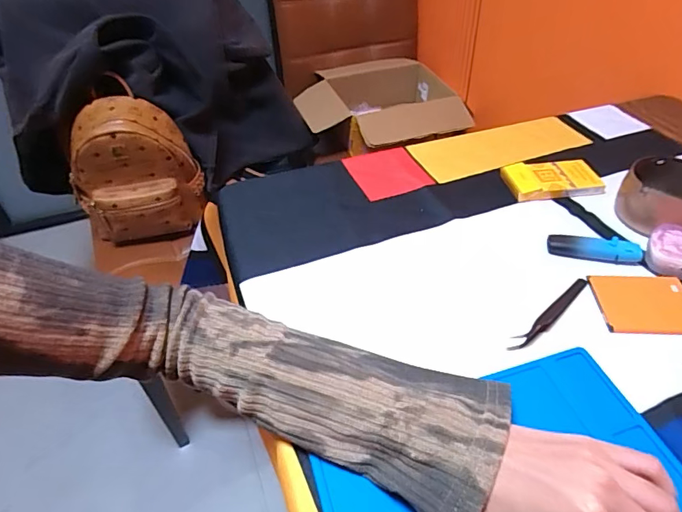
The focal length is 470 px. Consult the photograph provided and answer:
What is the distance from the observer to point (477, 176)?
22.15 inches

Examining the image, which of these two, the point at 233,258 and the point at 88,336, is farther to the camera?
the point at 233,258

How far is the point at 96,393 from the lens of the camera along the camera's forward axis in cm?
114.6

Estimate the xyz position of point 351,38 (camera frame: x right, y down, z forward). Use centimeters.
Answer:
(3.2, -62.3, 132.8)

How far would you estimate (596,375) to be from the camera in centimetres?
35.1

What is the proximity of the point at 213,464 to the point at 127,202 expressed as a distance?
0.622m

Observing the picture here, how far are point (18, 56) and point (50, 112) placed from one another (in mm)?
186

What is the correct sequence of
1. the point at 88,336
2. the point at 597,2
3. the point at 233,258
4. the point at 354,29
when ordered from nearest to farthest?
the point at 88,336, the point at 233,258, the point at 597,2, the point at 354,29

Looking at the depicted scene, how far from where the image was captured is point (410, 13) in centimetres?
129.2

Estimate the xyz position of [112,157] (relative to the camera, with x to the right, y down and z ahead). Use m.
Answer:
(-0.405, -0.174, 0.840)

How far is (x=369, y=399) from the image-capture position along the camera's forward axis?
0.299m

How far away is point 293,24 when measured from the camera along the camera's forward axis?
4.256 ft

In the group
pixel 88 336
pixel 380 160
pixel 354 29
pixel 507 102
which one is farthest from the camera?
pixel 507 102

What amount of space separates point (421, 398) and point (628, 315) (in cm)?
21.8

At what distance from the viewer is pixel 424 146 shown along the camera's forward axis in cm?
61.7

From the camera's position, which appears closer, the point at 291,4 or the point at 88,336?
the point at 88,336

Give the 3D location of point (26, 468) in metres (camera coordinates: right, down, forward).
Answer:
(-0.689, 0.465, 1.053)

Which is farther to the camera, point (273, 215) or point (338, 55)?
point (338, 55)

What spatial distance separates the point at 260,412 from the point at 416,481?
0.112m

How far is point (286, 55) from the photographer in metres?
1.347

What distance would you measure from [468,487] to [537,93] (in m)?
1.528

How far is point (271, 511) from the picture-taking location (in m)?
1.004

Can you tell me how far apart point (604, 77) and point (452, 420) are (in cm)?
141.3
